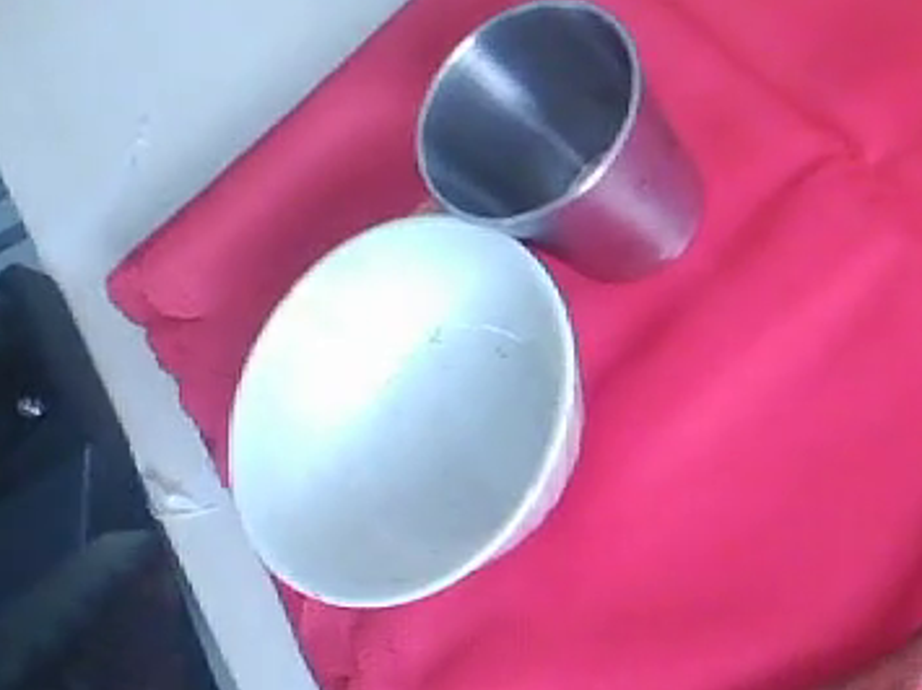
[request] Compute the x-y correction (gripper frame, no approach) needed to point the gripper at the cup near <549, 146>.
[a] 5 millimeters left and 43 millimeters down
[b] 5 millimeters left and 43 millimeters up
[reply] a
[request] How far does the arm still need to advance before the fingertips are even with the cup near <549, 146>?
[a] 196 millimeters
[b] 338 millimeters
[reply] b
